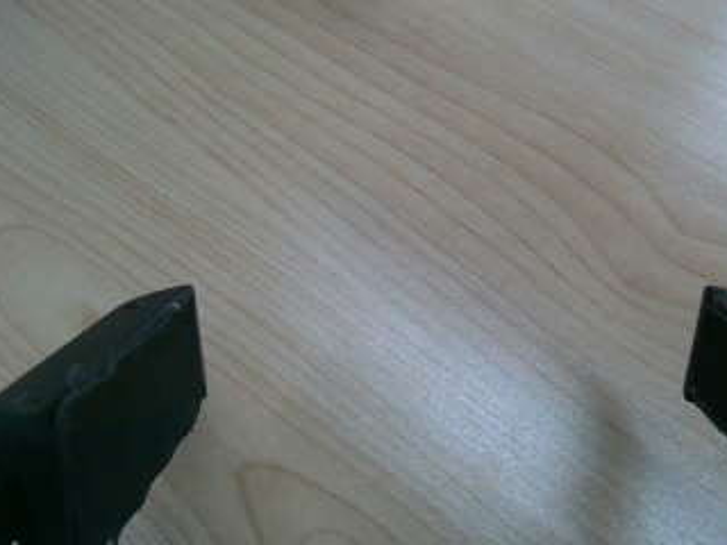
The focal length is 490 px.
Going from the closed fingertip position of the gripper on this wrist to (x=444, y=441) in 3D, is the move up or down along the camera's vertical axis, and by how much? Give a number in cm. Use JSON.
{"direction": "down", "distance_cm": 2.9}

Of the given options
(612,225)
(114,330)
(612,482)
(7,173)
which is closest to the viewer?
(114,330)

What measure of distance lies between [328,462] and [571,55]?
15.3 cm

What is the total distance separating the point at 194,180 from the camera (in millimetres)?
149

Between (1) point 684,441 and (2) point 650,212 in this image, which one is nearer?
(1) point 684,441

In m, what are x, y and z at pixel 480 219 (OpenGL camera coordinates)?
(0.033, 0.015, -0.136)

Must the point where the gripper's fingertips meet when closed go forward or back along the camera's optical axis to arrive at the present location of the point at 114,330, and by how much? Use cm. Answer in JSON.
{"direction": "back", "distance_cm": 4.2}

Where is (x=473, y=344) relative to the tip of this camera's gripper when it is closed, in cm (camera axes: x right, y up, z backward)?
(1.0, -0.9, -0.7)

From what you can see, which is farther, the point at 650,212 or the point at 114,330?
the point at 650,212

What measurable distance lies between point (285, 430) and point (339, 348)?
0.073 feet

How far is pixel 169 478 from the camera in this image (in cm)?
10.9

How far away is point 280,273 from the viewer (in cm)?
13.2

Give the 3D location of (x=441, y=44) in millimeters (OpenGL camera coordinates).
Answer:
(28, 81, -172)

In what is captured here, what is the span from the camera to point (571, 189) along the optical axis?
0.456ft

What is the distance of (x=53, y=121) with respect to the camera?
16.4cm

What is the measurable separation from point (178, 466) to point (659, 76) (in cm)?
18.5

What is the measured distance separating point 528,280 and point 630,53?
102 mm

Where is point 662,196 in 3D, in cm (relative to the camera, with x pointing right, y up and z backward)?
(8.6, 2.2, -13.6)

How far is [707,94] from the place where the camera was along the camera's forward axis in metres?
0.154

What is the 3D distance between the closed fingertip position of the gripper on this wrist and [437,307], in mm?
13

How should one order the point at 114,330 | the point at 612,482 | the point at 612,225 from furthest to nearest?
the point at 612,225 > the point at 612,482 > the point at 114,330

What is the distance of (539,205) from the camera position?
0.137 m

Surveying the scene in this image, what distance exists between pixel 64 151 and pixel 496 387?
14.5 cm

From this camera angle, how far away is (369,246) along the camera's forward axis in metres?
0.134

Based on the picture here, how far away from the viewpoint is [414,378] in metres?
0.116

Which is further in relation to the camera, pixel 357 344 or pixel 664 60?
pixel 664 60

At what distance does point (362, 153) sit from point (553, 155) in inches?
2.27
